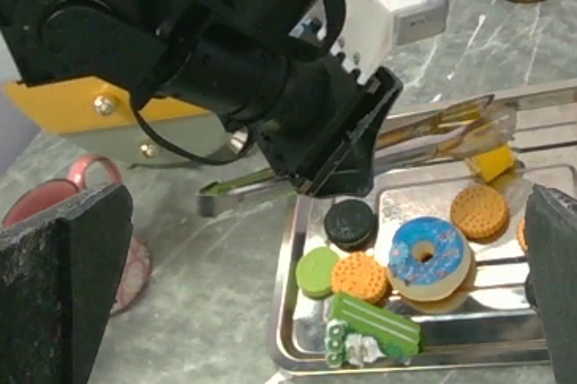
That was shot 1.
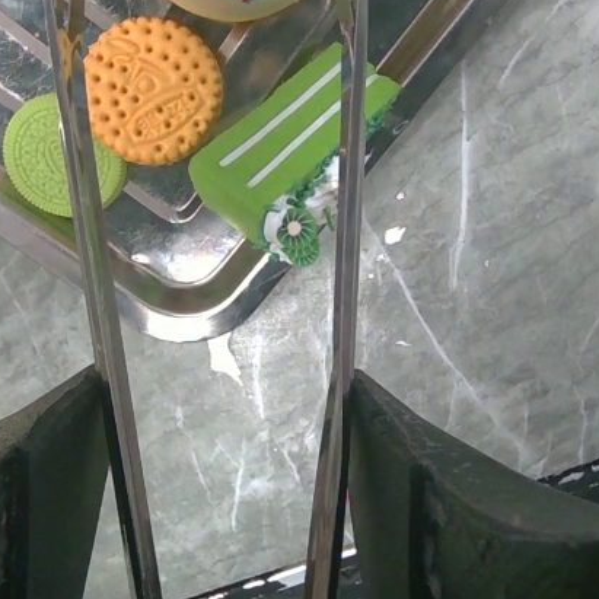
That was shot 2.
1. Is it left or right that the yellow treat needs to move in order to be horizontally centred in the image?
right
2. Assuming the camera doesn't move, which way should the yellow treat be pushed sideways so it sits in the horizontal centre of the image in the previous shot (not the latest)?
left
